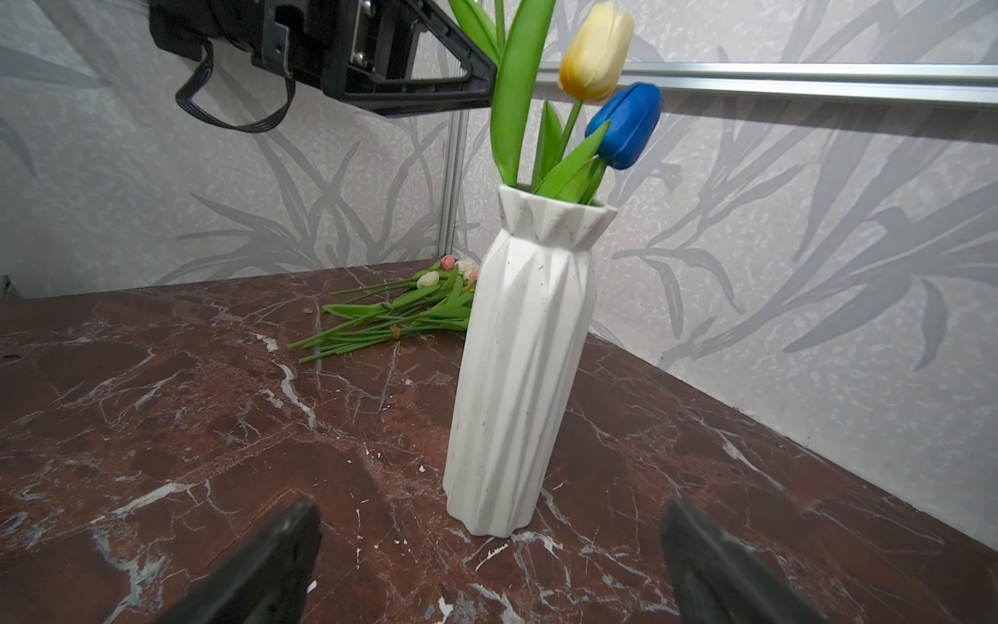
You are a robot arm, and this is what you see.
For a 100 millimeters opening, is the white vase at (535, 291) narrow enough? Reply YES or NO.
YES

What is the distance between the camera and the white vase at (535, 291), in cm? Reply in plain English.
The camera is separated from the white vase at (535, 291) by 19.8 centimeters.

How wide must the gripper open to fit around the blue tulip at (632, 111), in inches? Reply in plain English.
The breadth of the blue tulip at (632, 111) is about 1.2 inches.

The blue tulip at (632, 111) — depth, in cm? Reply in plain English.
In this image, the depth of the blue tulip at (632, 111) is roughly 18.7 centimeters.

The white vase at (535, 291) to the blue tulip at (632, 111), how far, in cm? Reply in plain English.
The white vase at (535, 291) and the blue tulip at (632, 111) sit about 10.3 centimeters from each other.

